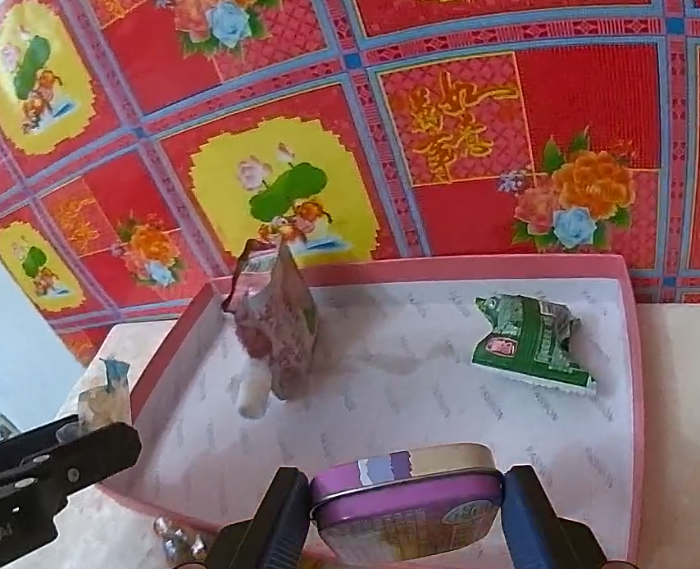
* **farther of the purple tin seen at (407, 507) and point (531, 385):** Point (531, 385)
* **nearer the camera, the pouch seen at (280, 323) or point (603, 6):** Point (603, 6)
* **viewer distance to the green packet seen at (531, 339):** 0.209 metres
